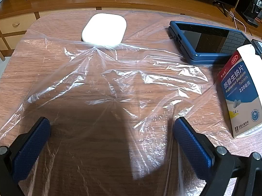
What's the depth to the white rounded box at pixel x=104, y=32?
Answer: approx. 15.5cm
Tell me how wide the white rounded box at pixel x=104, y=32 is.
Answer: approx. 4.4cm
How far is the white rounded box at pixel x=104, y=32 located from the blue case at pixel x=209, y=40?
Answer: approx. 12.9cm
